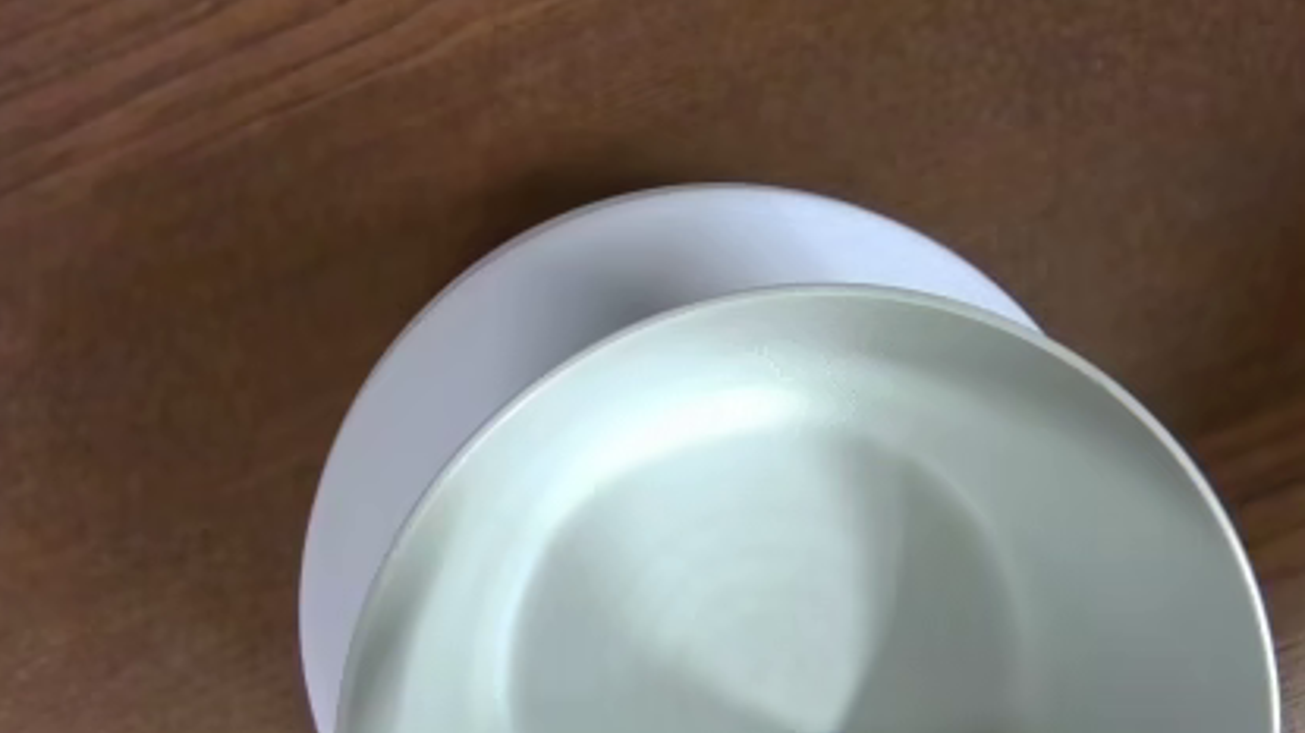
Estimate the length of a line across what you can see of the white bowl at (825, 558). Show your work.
Real size ≈ 11.6 cm
Edge pixels: (347, 671), (1271, 671)
Size in pixels = 1271 - 347 = 924 px
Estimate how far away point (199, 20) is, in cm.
19.5
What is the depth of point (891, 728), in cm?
17.6
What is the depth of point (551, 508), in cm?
16.3
